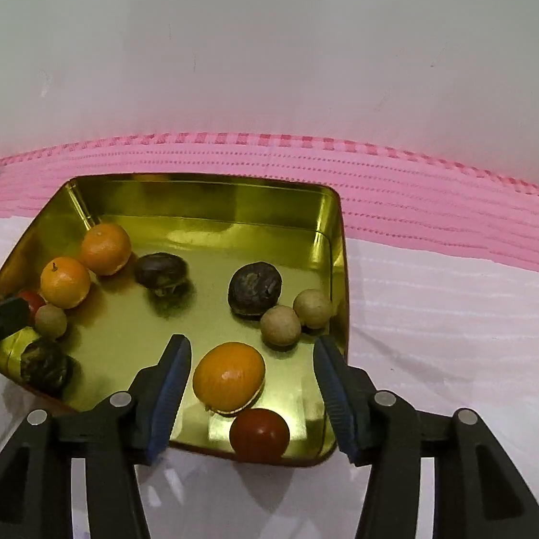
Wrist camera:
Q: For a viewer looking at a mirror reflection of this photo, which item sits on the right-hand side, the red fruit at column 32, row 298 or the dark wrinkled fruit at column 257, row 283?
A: The red fruit.
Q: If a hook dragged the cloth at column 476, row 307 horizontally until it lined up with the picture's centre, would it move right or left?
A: Left.
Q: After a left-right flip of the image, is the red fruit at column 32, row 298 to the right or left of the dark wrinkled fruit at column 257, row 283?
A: Right.
